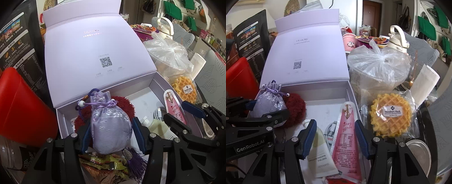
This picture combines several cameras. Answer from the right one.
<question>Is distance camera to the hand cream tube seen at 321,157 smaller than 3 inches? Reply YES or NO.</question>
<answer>NO</answer>
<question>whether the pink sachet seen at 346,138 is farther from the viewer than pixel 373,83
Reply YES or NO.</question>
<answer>NO</answer>
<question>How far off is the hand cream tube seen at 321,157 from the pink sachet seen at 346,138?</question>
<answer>Somewhere around 0.048 metres.</answer>
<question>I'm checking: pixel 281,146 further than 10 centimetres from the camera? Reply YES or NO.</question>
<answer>NO</answer>
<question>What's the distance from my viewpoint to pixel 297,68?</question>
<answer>It's 0.182 metres away.</answer>
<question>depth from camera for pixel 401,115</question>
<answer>Roughly 0.132 metres.</answer>
